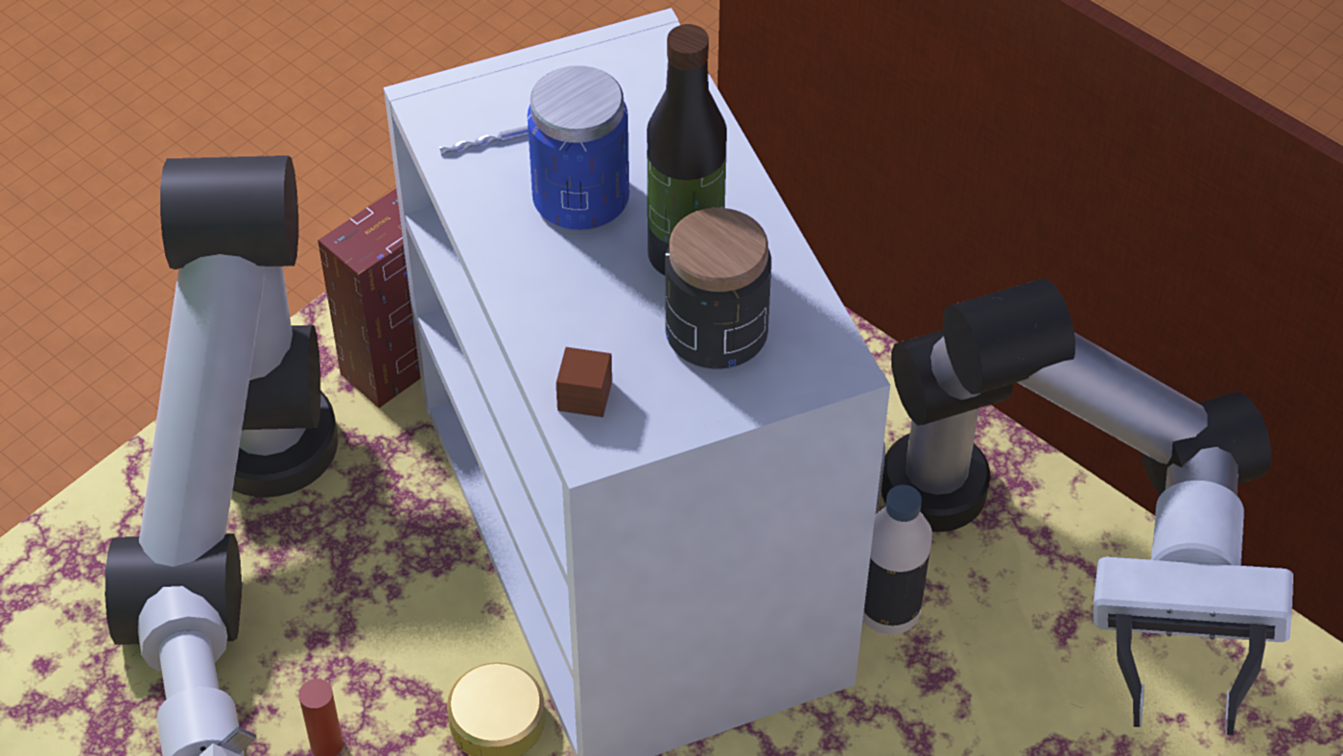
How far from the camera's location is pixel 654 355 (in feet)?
6.064

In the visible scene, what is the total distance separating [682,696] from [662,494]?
1.009 feet

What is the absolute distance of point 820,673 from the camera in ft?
6.998

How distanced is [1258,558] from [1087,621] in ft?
1.783

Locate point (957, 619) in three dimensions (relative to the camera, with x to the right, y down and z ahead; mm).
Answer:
(262, 221, 2217)

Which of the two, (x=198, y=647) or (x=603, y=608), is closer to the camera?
(x=603, y=608)

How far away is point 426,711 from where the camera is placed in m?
2.156

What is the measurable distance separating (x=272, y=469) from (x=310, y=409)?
0.303ft

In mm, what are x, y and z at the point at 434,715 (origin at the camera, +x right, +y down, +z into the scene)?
(-211, 300, 2153)

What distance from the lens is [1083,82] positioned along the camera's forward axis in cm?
241.5

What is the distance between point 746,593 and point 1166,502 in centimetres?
35.8

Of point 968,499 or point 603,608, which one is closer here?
point 603,608

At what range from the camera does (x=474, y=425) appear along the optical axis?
7.077ft

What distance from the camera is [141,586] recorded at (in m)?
2.136

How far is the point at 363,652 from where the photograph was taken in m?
2.193

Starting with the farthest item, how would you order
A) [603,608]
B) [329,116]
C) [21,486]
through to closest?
[329,116] > [21,486] > [603,608]

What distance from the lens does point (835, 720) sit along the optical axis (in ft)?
7.056
